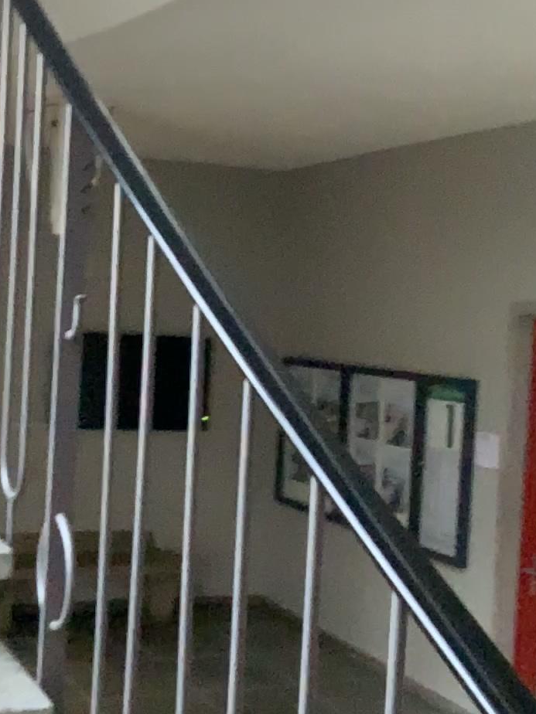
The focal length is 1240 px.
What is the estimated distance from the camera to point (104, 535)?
170 cm

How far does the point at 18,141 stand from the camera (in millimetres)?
2219

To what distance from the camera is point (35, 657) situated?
1.97 metres

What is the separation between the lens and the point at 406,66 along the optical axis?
5035mm

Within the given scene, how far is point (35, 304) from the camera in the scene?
216 centimetres

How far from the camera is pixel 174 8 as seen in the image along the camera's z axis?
450cm

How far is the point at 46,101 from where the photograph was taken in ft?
7.22
